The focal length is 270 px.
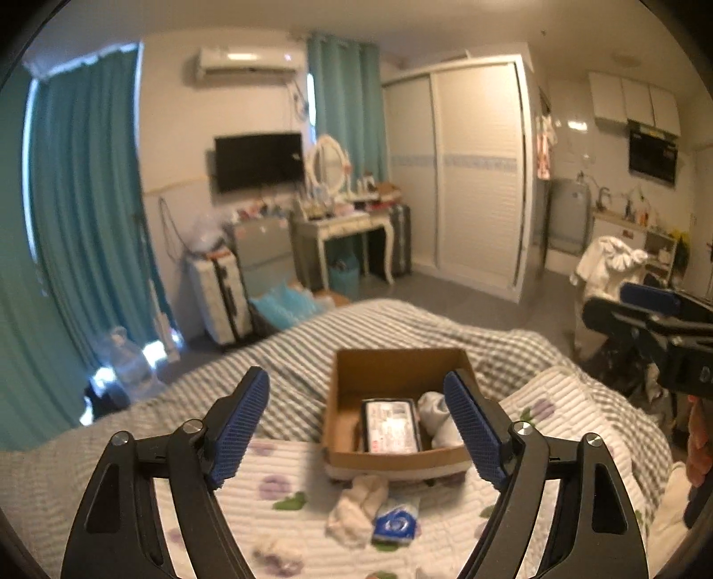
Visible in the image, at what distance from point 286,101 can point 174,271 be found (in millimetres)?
1592

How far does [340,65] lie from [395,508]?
2896 millimetres

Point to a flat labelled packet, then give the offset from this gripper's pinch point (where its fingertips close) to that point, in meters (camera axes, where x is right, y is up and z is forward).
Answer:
[391, 426], offset (0.054, -0.146, 0.229)

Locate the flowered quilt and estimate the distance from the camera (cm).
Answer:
[276,495], 29.9 cm

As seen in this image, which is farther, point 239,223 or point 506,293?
point 506,293

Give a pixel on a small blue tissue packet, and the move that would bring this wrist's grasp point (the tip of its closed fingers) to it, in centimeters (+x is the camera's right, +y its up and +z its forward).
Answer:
[394, 523], offset (5.0, -24.6, 12.6)

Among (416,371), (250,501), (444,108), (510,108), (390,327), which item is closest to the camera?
(250,501)

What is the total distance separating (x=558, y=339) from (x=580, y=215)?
5.519 feet

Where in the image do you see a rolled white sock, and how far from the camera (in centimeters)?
(434, 412), 37.1 centimeters

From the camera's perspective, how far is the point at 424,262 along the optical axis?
2.68 m

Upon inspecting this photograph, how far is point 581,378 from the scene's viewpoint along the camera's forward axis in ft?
1.20

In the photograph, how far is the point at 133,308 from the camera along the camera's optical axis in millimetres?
1526

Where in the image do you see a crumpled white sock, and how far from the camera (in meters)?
[357, 508], 0.268 meters

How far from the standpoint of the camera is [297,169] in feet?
6.53

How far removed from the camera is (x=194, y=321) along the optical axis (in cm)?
185.0

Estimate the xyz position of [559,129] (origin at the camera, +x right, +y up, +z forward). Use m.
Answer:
(2.420, 2.005, 2.084)

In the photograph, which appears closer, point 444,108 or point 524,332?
point 524,332

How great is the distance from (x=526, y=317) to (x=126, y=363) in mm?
2670

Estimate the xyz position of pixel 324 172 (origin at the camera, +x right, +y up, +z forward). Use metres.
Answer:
(-0.252, 1.077, 2.144)

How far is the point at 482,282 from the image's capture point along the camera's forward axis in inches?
87.46

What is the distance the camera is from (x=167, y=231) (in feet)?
5.07

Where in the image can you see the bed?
[67,475]

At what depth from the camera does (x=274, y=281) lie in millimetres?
1830
